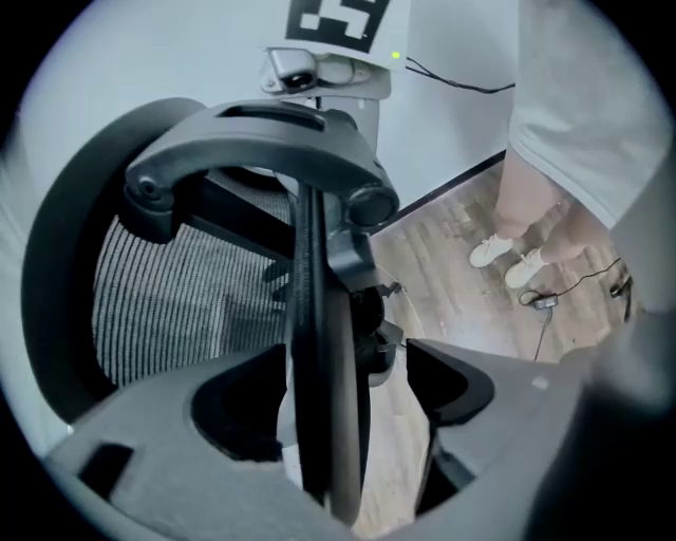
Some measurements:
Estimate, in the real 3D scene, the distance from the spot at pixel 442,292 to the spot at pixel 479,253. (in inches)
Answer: About 12.4 in apart.
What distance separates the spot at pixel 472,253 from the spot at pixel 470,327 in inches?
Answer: Around 16.6 in, point to point.
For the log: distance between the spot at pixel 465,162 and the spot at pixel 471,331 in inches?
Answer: 44.5 in or so.
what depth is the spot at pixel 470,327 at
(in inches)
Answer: 27.6 in, roughly.
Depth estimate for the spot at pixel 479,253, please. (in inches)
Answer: 29.3 in.
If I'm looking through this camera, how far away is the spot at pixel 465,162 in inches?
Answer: Somewhere near 33.2 in.
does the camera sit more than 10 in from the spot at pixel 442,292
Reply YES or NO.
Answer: YES
